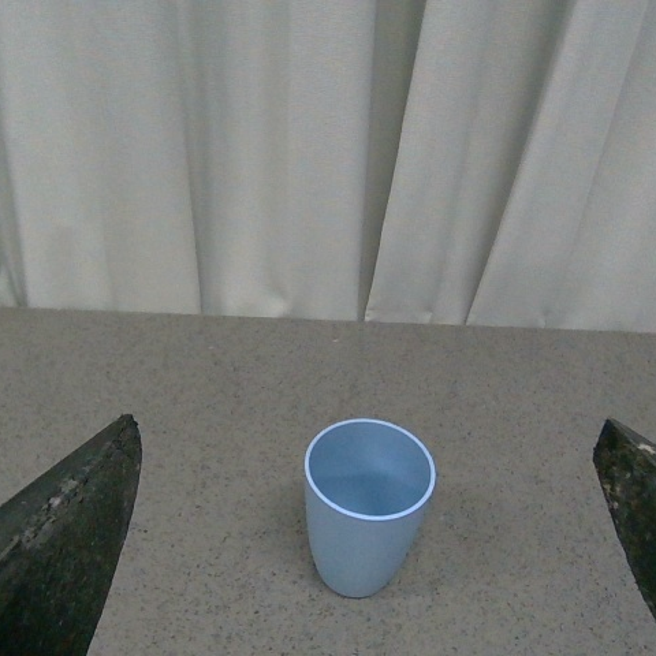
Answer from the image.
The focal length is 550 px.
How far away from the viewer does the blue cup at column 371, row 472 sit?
37.9 centimetres
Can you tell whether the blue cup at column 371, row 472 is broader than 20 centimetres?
No
